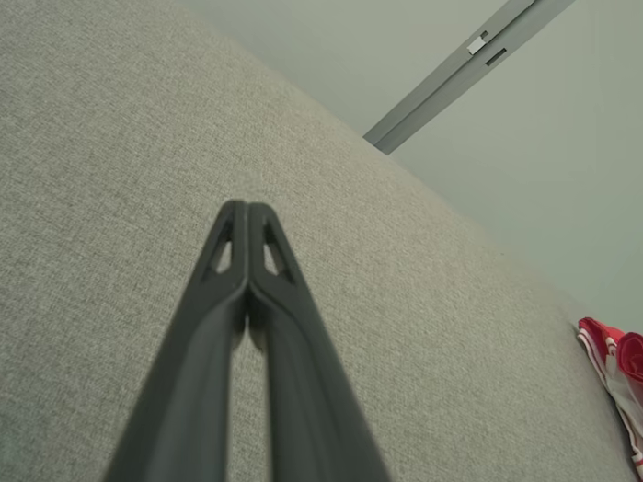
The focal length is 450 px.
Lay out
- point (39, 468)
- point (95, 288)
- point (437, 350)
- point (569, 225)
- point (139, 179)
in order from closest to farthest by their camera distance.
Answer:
point (39, 468)
point (95, 288)
point (139, 179)
point (437, 350)
point (569, 225)

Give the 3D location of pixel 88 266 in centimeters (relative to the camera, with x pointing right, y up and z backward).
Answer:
(-9.3, -1.1, -17.1)

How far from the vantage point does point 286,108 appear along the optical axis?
1.232 feet

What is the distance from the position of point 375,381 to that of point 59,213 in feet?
0.590

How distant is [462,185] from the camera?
88.2 centimetres

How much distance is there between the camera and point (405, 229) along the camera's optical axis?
38.2cm

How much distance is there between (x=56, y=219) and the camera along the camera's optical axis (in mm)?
170

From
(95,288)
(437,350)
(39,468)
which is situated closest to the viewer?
(39,468)

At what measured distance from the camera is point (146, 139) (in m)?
0.230

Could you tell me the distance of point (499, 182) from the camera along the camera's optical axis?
0.876 m

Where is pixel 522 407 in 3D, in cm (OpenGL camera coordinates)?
(13.4, -11.4, -35.1)

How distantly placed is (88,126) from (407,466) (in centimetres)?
23.0

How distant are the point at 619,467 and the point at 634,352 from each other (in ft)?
0.374

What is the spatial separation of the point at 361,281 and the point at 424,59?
0.534 metres

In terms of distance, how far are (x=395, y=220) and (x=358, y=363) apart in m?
0.155

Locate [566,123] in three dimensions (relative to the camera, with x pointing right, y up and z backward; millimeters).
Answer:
(389, 190, -796)

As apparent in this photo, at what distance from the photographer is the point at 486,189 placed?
2.913 feet

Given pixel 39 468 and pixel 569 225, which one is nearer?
pixel 39 468

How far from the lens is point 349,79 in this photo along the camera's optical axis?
73.2cm

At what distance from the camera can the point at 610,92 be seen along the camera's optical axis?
0.757 meters

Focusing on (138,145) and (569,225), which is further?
(569,225)

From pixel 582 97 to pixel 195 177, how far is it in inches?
28.61

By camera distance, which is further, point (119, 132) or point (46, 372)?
point (119, 132)
